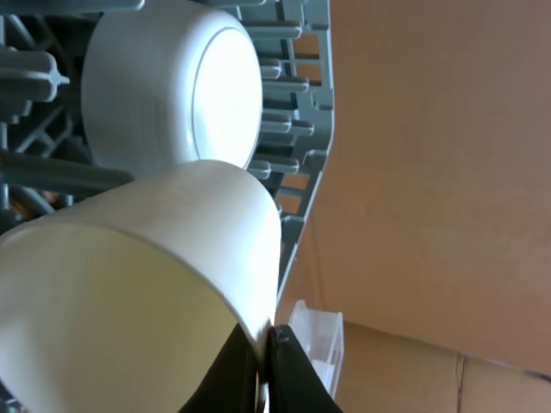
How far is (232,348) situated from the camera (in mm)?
76

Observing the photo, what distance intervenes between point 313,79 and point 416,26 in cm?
17.3

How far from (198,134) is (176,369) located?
0.335ft

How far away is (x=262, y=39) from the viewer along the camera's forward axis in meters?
0.359

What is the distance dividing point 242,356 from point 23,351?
2.92 inches

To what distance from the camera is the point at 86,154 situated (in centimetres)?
20.5

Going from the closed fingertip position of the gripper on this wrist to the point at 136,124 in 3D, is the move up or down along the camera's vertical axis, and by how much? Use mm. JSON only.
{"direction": "up", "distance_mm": 71}

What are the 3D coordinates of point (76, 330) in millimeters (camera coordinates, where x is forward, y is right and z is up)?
(118, -64, -40)

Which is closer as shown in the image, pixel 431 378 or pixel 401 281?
pixel 401 281

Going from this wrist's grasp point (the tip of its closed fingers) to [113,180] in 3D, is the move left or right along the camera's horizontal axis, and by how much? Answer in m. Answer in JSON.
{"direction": "left", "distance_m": 0.060}

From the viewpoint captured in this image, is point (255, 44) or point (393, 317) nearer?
point (255, 44)

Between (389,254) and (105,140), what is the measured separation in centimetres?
81.4

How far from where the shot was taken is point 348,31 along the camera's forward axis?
501mm

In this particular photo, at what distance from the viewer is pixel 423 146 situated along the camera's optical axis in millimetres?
605

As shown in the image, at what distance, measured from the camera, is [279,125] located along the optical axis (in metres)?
0.310

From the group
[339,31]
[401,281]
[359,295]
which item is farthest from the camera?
[359,295]

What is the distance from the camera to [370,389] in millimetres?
1242

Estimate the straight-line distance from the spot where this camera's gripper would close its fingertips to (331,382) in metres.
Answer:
1.063

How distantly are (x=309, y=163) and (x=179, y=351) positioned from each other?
0.327 m

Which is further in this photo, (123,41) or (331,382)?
(331,382)

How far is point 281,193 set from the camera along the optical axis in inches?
15.97

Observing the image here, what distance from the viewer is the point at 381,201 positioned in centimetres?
75.2

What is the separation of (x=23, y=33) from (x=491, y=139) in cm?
58.1

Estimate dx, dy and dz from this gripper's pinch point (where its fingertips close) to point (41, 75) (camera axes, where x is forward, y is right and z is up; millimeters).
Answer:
(5, -60, 71)

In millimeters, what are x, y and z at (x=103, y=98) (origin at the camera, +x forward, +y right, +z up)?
(165, -78, 49)

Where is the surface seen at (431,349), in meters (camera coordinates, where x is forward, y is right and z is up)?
(1.281, 0.529, -0.487)

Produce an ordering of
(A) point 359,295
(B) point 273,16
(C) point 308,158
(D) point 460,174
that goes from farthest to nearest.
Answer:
(A) point 359,295, (D) point 460,174, (C) point 308,158, (B) point 273,16
